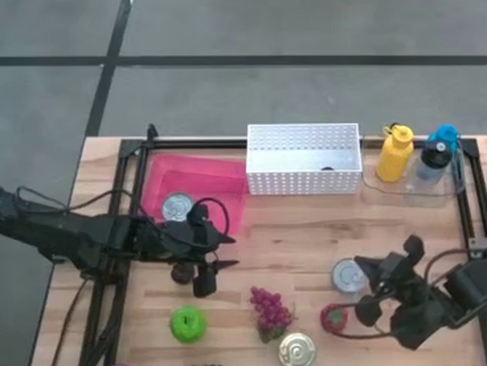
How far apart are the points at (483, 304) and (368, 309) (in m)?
0.187
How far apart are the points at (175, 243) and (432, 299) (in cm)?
44.1
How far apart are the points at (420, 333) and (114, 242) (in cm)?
53.5
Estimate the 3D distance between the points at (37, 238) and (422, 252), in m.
0.742
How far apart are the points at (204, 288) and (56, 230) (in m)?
0.279
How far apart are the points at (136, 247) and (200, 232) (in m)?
0.118
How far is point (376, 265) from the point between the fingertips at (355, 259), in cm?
5.1
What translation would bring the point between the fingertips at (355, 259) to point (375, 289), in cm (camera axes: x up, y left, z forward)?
-4.8, -2.7, -6.3
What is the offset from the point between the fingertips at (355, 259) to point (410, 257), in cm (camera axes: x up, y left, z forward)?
0.9, -9.7, -5.0
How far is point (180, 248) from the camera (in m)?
0.735
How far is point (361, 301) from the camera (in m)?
0.752
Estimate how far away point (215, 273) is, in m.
0.844
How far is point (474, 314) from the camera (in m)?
0.661
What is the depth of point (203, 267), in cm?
85.2
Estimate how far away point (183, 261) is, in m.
0.831
